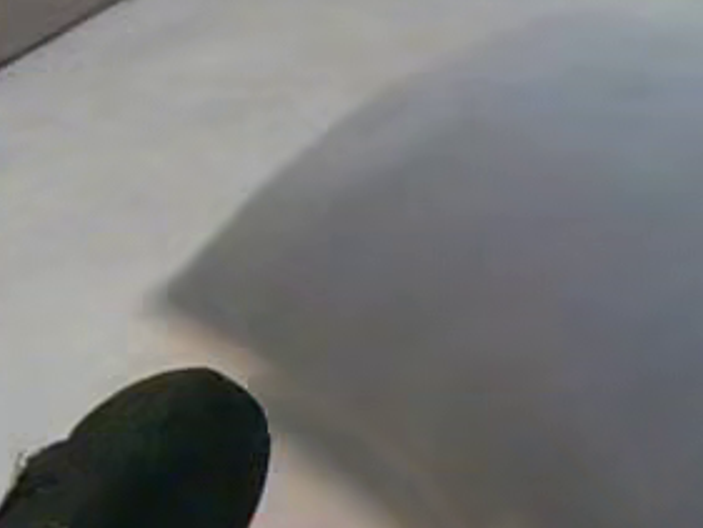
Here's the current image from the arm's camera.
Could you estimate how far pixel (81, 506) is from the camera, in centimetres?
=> That's 7.5 centimetres.
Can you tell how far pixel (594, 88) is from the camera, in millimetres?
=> Depth: 318 millimetres.
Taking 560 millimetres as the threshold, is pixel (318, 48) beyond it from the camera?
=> Yes
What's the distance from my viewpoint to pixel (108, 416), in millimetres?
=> About 92 millimetres.
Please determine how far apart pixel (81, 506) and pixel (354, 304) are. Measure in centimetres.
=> I'd say 26.2 centimetres.
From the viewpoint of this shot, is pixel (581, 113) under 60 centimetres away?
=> Yes
